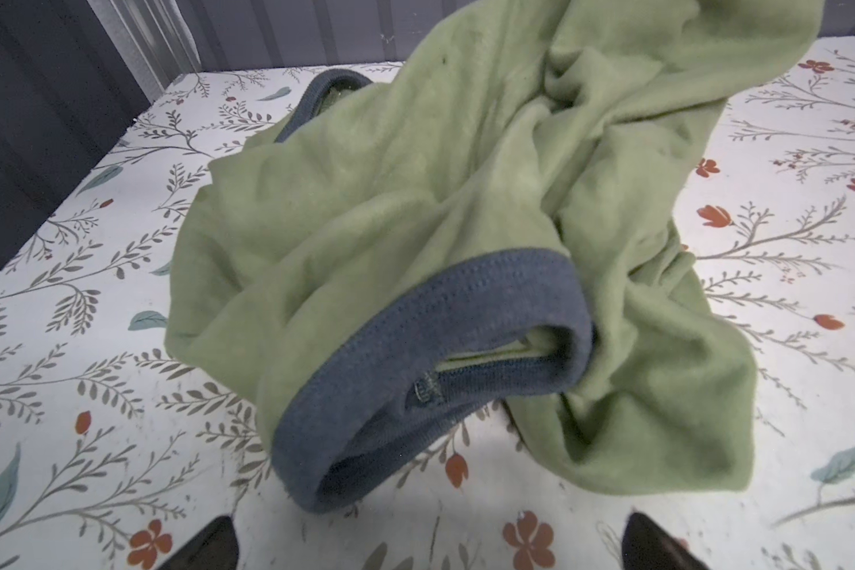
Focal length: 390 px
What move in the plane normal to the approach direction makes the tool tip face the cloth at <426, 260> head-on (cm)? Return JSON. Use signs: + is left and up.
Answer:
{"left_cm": -0.1, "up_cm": 5.8}
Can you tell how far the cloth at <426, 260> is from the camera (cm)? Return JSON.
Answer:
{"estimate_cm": 8.9}
